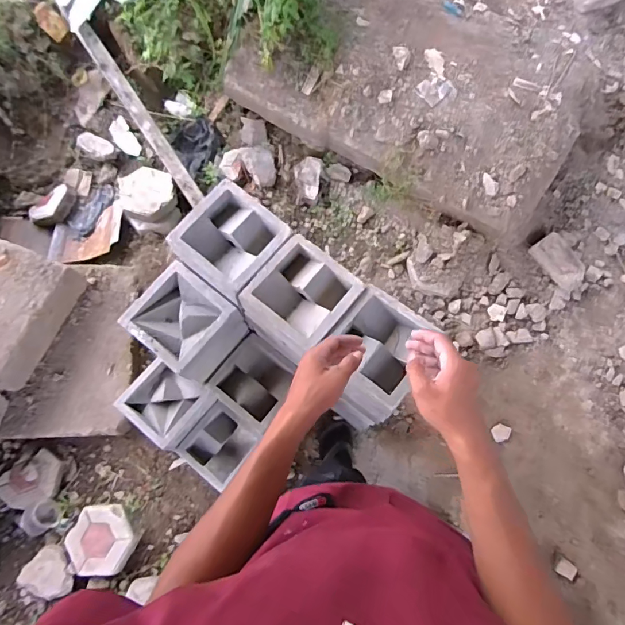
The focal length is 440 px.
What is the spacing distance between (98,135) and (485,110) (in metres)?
1.489

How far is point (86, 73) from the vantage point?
181.4cm

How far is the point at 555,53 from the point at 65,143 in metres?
1.885

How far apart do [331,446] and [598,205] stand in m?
1.347

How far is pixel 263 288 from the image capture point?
0.948 meters

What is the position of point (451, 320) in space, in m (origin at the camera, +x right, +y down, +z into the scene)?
(0.517, 0.029, 1.625)

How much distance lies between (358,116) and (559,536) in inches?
60.40

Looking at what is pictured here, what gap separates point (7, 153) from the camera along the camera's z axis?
178.0cm

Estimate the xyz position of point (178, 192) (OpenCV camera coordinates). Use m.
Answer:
(-0.516, -0.461, 1.685)

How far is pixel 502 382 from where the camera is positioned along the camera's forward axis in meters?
1.573

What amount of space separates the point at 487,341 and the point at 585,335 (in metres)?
0.350

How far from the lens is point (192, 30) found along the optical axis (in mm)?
1603

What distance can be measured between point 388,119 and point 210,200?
0.810 metres

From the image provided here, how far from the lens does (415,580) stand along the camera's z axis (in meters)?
0.337

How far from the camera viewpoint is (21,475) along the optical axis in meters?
1.432

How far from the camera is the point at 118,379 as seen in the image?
1482mm

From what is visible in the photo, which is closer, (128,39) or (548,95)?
(548,95)

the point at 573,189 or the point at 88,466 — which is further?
the point at 573,189

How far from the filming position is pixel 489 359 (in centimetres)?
158.3

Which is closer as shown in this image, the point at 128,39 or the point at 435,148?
the point at 435,148

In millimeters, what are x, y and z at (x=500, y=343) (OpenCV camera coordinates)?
(681, 114, 1577)
